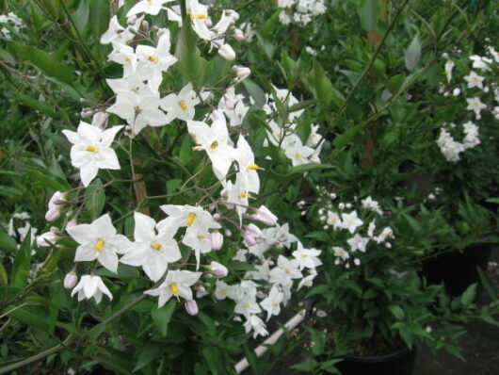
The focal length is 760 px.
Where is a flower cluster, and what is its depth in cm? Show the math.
Location: (354, 227)
Opposite edges: (319, 189), (387, 248)
Size in the image = sqrt((387 - 319)**2 + (248 - 189)**2) = 90 px
Physical size ~ 15.7 cm
Distance from the camera = focal length * physical size / size in the image = 760 * 15.7 / 90 = 132.6 cm
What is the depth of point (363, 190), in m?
1.375
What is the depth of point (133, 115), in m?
0.797
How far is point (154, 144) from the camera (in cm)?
89.5
